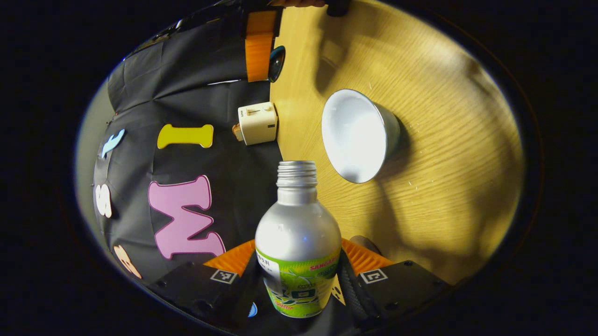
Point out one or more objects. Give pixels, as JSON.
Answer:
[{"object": "water bottle", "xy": [297, 242]}]

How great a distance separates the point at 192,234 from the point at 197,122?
1.512 feet

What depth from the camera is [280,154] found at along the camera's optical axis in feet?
1.939

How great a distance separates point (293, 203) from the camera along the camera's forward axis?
0.091 meters

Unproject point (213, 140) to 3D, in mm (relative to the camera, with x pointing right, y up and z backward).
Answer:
(-322, 128, -496)

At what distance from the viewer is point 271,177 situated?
550 millimetres

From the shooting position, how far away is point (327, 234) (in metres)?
0.085

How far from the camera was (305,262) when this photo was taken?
0.244ft

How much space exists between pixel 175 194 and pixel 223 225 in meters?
0.228

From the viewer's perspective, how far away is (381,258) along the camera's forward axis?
7.8 cm

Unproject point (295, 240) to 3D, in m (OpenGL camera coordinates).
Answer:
(-0.002, -0.046, -0.078)

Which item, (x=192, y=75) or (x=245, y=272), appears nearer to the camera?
(x=245, y=272)

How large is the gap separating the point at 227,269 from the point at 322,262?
6.2cm

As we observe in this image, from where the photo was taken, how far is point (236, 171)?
0.520 m

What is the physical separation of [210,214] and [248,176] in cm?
21.4

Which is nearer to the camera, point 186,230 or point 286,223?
point 286,223

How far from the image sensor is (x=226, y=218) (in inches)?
17.24
